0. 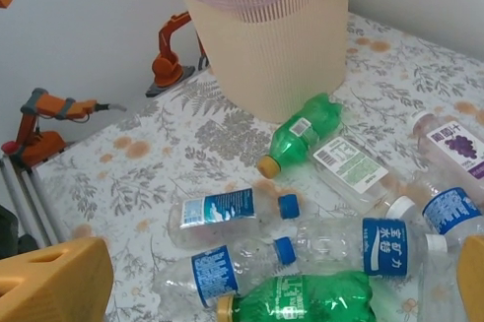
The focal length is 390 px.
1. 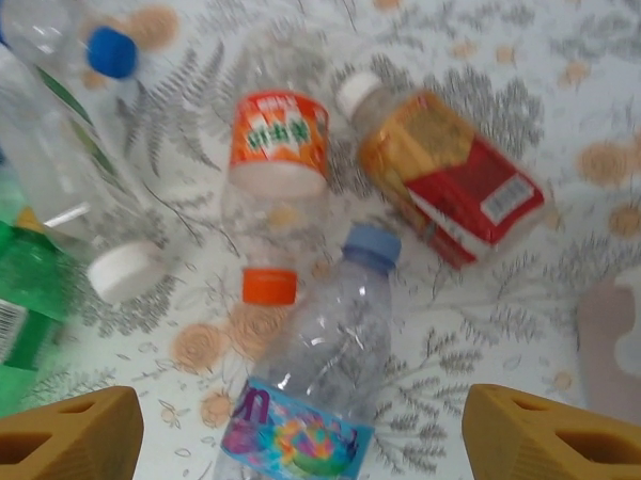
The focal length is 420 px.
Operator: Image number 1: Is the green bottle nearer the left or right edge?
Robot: Left
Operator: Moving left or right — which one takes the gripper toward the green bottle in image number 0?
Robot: Right
